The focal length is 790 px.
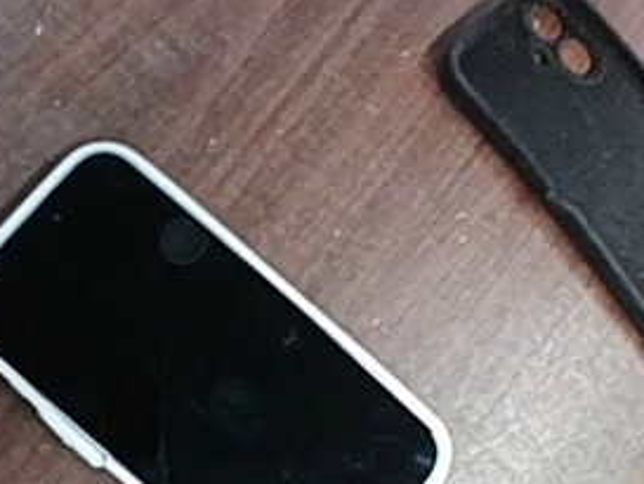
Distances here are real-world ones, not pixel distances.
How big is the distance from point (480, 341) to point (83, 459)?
13.4 cm

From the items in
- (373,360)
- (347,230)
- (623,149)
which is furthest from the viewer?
(623,149)

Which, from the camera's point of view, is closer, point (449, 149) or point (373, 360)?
point (373, 360)

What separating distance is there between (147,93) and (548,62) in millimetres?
149

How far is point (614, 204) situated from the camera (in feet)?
0.93

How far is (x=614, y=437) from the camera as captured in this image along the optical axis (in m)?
0.27

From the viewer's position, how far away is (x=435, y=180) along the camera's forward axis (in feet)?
0.89

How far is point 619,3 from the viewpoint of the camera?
314 mm

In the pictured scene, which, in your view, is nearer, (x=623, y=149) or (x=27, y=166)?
(x=27, y=166)

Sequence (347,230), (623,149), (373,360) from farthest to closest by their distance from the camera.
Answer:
(623,149) > (347,230) > (373,360)

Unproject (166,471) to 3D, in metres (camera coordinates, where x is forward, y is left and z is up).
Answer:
(0.217, 0.044, -0.065)

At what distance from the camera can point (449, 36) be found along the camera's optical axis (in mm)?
288

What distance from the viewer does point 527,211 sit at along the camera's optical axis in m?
0.28

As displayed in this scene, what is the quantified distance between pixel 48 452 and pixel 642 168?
0.772 ft

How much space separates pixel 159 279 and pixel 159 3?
100mm

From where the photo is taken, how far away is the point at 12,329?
21.5 cm

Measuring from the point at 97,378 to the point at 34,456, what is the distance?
0.03 meters

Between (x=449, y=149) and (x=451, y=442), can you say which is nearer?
(x=451, y=442)

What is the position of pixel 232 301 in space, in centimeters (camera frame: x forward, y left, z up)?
(23.3, 2.6, -1.7)

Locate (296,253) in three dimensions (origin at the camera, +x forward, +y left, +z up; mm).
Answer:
(253, 8, -4)

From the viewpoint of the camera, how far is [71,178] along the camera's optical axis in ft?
0.75

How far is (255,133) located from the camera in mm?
260

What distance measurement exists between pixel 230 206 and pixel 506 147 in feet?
0.33
